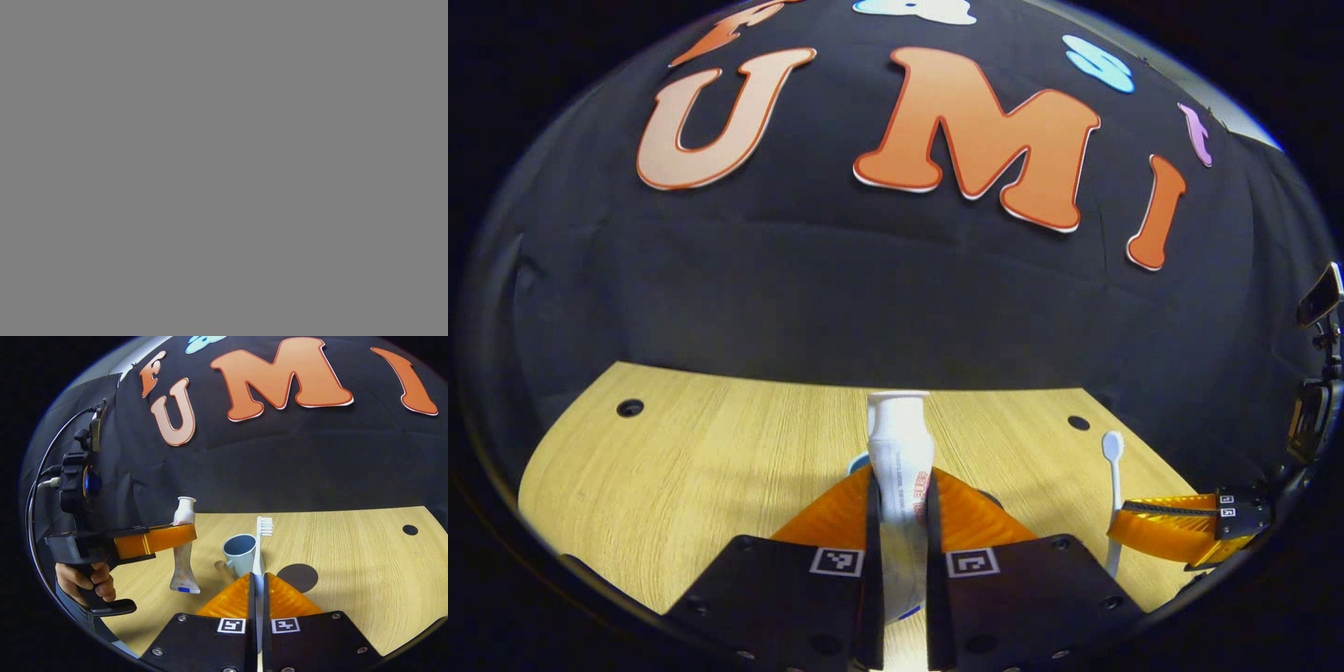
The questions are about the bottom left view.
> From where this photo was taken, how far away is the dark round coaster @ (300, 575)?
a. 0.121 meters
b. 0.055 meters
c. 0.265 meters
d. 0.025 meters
c
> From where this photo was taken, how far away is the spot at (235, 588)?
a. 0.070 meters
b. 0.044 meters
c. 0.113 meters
c
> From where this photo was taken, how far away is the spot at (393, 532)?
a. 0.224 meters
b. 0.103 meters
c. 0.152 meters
a
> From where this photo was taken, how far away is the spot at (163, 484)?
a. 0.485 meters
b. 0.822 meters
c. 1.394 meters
b
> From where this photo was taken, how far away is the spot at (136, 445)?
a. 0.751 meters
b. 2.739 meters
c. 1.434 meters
a
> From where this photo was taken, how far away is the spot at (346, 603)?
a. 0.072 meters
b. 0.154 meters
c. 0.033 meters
b
